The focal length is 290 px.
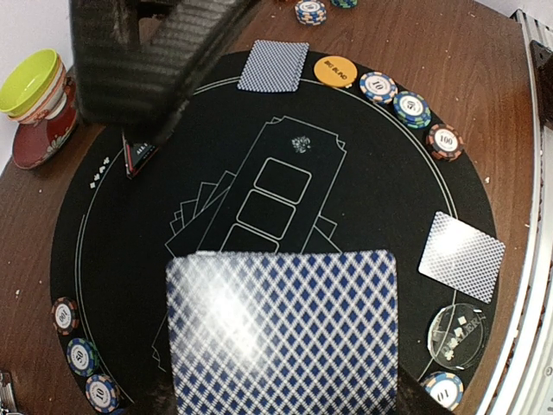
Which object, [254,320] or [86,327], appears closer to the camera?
[254,320]

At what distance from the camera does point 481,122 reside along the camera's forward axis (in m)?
0.273

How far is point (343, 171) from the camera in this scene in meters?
0.265

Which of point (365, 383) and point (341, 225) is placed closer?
point (365, 383)

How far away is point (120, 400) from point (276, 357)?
10.35 inches

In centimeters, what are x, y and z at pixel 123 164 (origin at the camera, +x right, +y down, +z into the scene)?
(-17.9, -5.7, 28.8)

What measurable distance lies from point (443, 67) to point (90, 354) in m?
0.519

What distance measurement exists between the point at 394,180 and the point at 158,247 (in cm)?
23.2

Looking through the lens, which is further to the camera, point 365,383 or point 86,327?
point 86,327

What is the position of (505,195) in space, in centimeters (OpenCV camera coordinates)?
(23.7, -2.1, 24.7)

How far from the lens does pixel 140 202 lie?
273 mm

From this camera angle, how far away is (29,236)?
27.8 centimetres

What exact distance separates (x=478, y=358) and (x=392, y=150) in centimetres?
21.6

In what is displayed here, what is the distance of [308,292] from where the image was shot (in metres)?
0.069

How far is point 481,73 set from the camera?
0.295 meters

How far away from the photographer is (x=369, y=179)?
0.855 feet

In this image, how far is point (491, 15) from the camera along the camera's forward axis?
33.4cm

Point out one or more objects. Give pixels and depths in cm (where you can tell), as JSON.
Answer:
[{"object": "orange disc", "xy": [335, 71], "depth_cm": 29.6}, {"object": "clear dealer button", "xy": [459, 328]}, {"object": "red saucer", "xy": [40, 138], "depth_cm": 31.4}, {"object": "yellow-green bowl", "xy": [30, 83]}]
